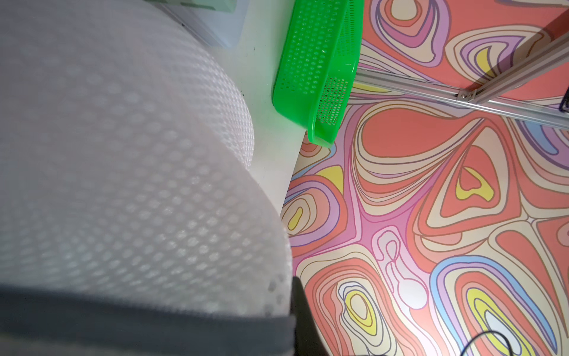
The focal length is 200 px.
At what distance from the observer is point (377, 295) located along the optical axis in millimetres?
671

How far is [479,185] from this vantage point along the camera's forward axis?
587mm

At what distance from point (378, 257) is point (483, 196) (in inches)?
13.70

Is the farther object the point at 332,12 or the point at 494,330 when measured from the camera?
the point at 494,330

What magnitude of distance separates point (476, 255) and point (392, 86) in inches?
21.33

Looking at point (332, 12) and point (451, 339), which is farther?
point (451, 339)

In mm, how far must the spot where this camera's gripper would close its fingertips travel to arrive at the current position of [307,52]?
329

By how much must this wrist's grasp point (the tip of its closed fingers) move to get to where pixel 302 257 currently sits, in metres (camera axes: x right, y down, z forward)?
(0.064, 0.241, 0.658)

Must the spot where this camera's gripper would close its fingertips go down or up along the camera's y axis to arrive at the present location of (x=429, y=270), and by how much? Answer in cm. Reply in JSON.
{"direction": "down", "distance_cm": 23.1}

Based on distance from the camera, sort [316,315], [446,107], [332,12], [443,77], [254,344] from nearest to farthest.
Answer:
1. [254,344]
2. [332,12]
3. [443,77]
4. [446,107]
5. [316,315]

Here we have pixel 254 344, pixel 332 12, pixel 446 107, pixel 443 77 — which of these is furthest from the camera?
pixel 446 107

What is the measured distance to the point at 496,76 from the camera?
19.41 inches

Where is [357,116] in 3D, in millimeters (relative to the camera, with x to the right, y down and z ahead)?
(252, -191, 692)

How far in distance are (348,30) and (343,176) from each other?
0.406 metres

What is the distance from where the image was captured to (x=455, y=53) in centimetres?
47.1

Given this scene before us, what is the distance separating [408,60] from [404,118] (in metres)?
0.165

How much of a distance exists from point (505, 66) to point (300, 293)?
0.684 metres

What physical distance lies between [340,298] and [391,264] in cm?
21.0

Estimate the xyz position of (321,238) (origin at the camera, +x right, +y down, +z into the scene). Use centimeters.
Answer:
(13.2, 21.8, 72.9)

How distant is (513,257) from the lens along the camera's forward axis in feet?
1.841

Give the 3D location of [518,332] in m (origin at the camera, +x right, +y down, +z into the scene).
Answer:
(0.654, 0.413, 0.556)

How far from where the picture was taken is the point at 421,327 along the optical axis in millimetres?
631

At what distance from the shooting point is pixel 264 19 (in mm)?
281

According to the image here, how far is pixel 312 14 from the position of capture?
1.048 ft

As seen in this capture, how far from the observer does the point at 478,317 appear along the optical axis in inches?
23.05

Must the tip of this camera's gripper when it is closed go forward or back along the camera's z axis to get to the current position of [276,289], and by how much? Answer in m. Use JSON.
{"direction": "back", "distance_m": 0.030}
